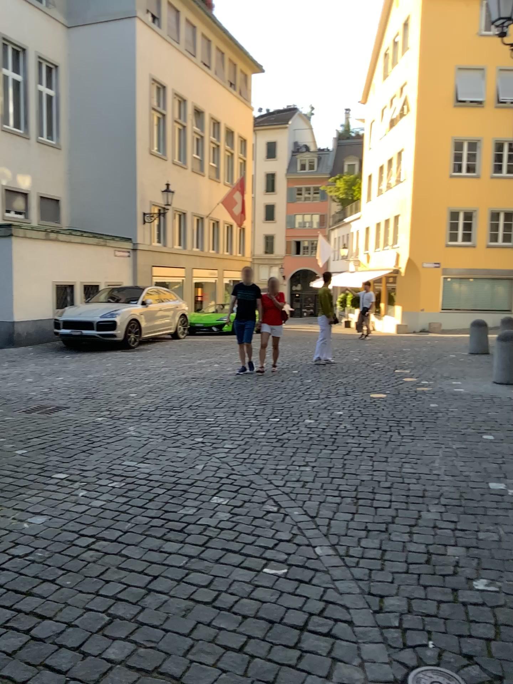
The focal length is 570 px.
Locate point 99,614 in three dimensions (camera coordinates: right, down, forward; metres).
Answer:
(-0.60, 1.08, 2.19)

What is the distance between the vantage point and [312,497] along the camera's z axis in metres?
3.52

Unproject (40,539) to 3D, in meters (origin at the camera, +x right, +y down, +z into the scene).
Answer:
(-1.08, 1.02, 2.83)

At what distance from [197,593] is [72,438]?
2.78m

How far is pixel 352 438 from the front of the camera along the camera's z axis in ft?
15.7

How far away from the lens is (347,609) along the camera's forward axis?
2.29 m

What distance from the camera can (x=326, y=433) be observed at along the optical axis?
4.98 meters

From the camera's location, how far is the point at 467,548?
110 inches

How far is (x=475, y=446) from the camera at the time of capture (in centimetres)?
445

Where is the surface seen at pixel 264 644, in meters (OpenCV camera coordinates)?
(0.03, 1.12, 2.06)

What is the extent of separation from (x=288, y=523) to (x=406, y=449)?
5.48 ft

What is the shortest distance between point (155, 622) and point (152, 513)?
3.58ft

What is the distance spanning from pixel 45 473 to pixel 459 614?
9.15ft

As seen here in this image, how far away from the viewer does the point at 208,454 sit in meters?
4.41

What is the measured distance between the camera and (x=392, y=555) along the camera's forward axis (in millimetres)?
2736

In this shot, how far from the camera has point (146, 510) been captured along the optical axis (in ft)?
10.7
